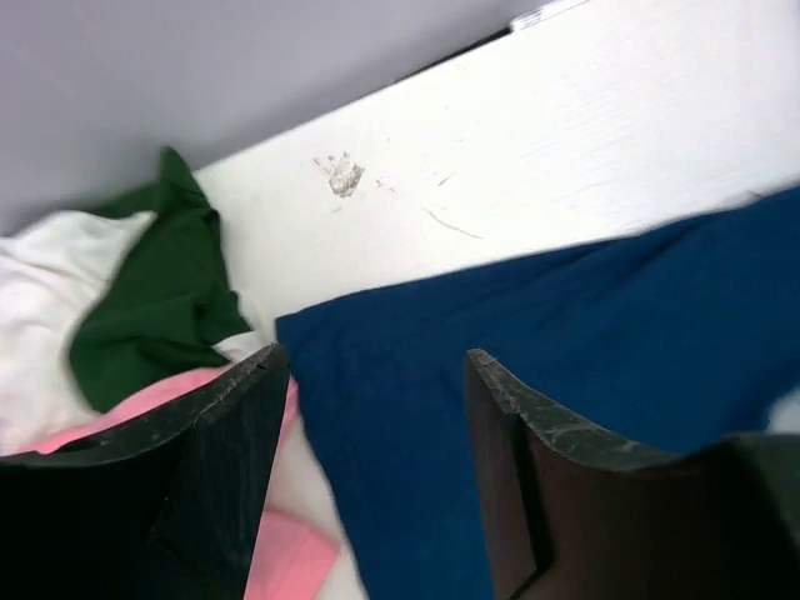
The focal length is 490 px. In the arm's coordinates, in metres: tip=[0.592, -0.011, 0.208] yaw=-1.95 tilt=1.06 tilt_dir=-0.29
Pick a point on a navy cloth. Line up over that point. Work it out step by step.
Navy cloth: pixel (663, 331)
Where the gripper would land: (427, 374)
Error right in the image: about 0.147 m
Error up in the image: about 0.025 m
Image right, in the arm's axes = (cos(yaw), sin(yaw)) = (cos(-1.95), sin(-1.95)) = (-0.370, -0.929)
Image up, in the arm's axes = (-sin(yaw), cos(yaw)) = (0.929, -0.370)
Move = error right * image right + error up * image up = 0.147 * (-0.370, -0.929) + 0.025 * (0.929, -0.370) = (-0.031, -0.146) m
New position = tip + move = (0.592, -0.011) + (-0.031, -0.146) = (0.561, -0.157) m
Distance to move = sqrt((-0.031)^2 + (-0.146)^2) = 0.149 m
Lined up already (within 0.02 m)? 0.149 >= 0.02, so no
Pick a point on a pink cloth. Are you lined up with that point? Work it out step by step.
Pink cloth: pixel (293, 556)
Where the gripper would land: (427, 374)
Error right in the image: about -0.081 m
Error up in the image: about -0.112 m
Image right, in the arm's axes = (cos(yaw), sin(yaw)) = (cos(-1.95), sin(-1.95)) = (-0.370, -0.929)
Image up, in the arm's axes = (-sin(yaw), cos(yaw)) = (0.929, -0.370)
Move = error right * image right + error up * image up = -0.081 * (-0.370, -0.929) + (-0.112) * (0.929, -0.370) = (-0.074, 0.117) m
New position = tip + move = (0.592, -0.011) + (-0.074, 0.117) = (0.518, 0.106) m
Distance to move = sqrt((-0.074)^2 + 0.117^2) = 0.138 m
Lined up (within 0.02 m)? 0.138 >= 0.02, so no
